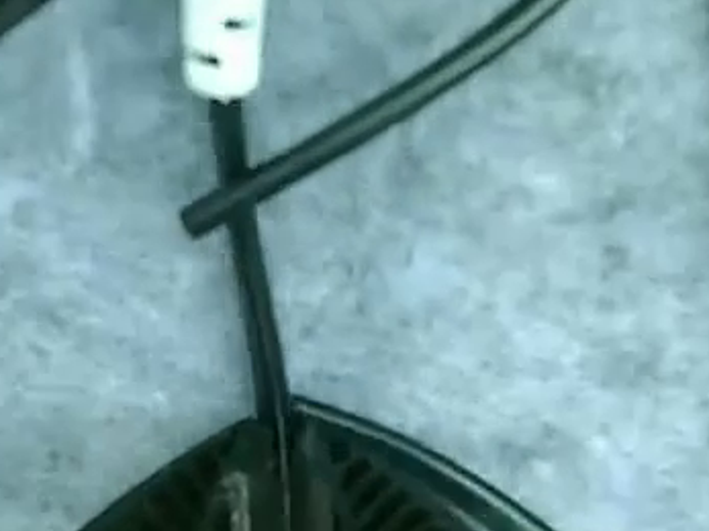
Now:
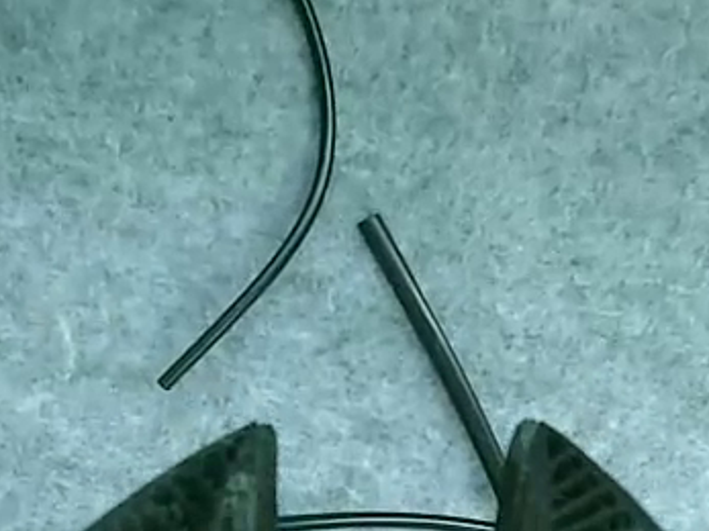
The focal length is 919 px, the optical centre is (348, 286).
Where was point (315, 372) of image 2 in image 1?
[550, 252]
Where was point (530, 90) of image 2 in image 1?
out of view
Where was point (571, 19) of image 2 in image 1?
out of view
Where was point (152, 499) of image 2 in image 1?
on the gripper
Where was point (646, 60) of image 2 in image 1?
out of view
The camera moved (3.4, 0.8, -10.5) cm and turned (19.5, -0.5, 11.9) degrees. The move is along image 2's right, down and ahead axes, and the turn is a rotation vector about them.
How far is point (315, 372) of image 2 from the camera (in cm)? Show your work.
In image 1: (550, 252)
Lens distortion: small
With the camera's turn undone = (550, 252) rotated by (-19.5, 0.5, -11.9) degrees = (588, 527)
Parallax in x = 588 − 315 = 273 px
Pixels from centre = 588 − 348 = 240 px
Depth = (focal length × move right − pixels from centre × move ahead) / parallax = (919 × 3.4 − 240 × (-10.5)) / 273 = (3124.6 − (-2520)) / 273 = 5644.6 / 273 = 20.7 cm
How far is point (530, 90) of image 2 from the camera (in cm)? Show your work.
In image 1: out of view, so can't triangulate
Depth by eye ≈ 19.9 cm
